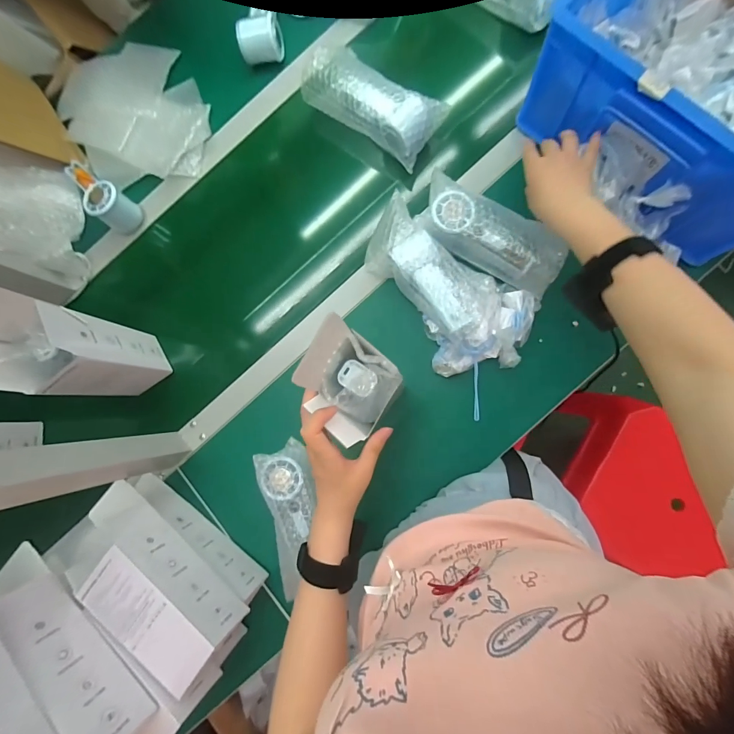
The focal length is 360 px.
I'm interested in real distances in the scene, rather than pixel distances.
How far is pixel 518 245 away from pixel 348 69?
0.35 metres

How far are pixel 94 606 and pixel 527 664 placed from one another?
18.05 inches

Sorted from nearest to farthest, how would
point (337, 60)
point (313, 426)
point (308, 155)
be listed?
point (313, 426) < point (337, 60) < point (308, 155)

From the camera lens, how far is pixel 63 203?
60.2cm

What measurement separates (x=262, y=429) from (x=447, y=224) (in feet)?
1.32

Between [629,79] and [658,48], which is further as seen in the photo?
[658,48]

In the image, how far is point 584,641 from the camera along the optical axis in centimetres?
15.5

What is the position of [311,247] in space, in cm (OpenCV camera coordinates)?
(-15.9, -34.3, 102.7)

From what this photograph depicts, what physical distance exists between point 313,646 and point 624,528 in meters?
0.58

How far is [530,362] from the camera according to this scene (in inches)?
19.82

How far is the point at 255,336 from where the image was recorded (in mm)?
999

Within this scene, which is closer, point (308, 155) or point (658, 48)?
point (658, 48)

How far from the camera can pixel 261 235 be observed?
927mm

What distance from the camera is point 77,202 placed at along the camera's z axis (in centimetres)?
59.7

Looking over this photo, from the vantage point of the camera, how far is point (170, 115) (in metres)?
0.59

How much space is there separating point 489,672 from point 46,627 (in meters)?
0.45

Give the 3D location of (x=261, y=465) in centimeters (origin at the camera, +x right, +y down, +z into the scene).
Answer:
(-13.4, 12.6, 45.8)

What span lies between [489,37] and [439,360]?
0.55 metres

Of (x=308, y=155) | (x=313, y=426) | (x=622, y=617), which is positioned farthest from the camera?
(x=308, y=155)

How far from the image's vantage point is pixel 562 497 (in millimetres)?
408

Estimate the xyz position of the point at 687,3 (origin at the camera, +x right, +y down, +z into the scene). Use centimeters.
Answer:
(40.7, -46.2, 45.7)

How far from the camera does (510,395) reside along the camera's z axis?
0.50 metres

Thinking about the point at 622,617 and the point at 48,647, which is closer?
the point at 622,617
